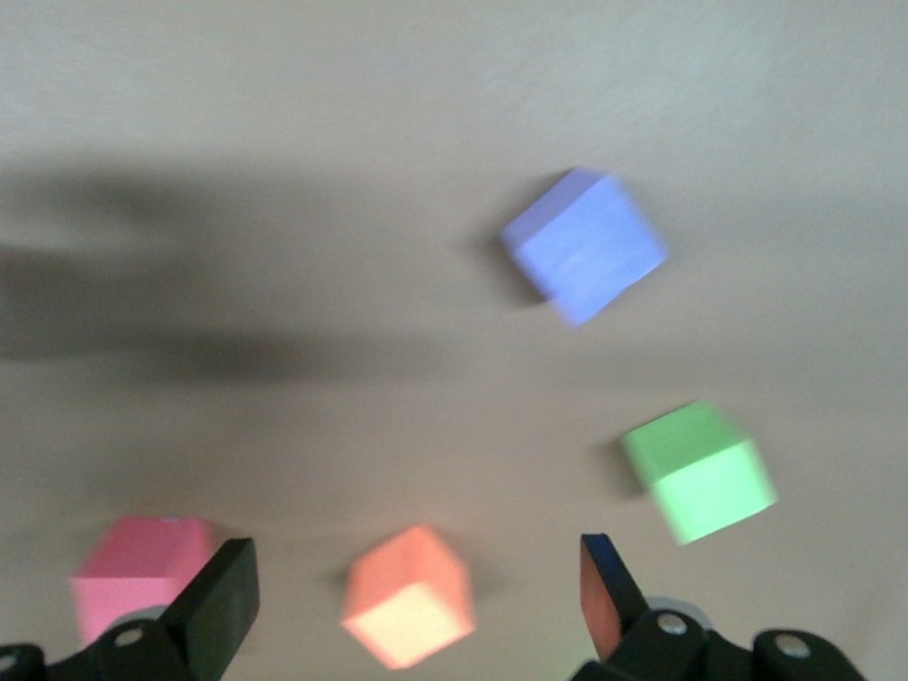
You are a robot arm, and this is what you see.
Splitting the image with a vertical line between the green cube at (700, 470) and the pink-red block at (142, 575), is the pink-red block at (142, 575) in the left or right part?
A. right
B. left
B.

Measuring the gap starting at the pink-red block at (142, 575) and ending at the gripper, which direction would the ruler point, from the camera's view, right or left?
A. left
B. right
B.

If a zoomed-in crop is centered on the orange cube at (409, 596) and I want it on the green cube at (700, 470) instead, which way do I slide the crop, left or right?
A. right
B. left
A.

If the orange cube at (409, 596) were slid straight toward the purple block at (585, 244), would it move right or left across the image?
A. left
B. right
B.

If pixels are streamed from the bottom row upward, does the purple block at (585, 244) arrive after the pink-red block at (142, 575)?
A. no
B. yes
B.

